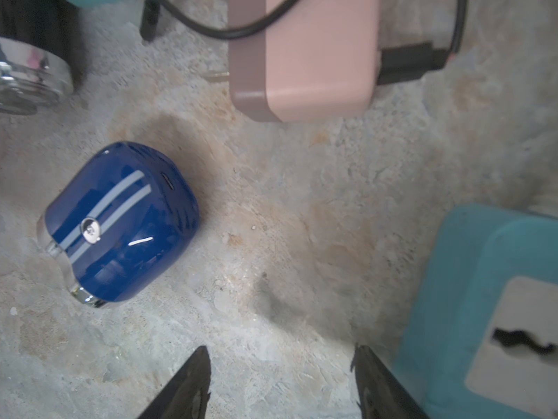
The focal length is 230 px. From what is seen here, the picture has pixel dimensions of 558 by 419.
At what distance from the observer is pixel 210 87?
11.2 centimetres

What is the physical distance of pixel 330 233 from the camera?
0.338 ft

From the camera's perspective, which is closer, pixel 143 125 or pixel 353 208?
pixel 353 208

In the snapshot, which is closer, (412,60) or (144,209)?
(412,60)

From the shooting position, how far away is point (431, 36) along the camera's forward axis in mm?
85

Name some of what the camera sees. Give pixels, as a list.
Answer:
- teal power strip (464,275)

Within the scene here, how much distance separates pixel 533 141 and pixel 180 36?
0.480 feet

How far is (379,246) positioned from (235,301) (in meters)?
0.075

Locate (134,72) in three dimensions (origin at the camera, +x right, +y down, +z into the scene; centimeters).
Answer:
(-7.3, -6.5, 12.3)

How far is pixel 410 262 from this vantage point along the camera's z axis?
3.72 inches

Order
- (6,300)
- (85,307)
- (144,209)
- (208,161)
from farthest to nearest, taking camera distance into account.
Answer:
(6,300) > (85,307) > (208,161) > (144,209)

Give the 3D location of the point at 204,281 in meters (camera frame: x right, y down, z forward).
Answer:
(-0.040, 0.036, 0.125)

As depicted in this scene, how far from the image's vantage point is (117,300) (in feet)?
0.354

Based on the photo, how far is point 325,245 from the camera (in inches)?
4.10

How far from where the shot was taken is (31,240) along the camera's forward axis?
0.164 m

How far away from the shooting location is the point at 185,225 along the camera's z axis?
10.4cm

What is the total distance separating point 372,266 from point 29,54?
0.572 ft

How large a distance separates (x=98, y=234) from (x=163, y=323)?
0.217 ft
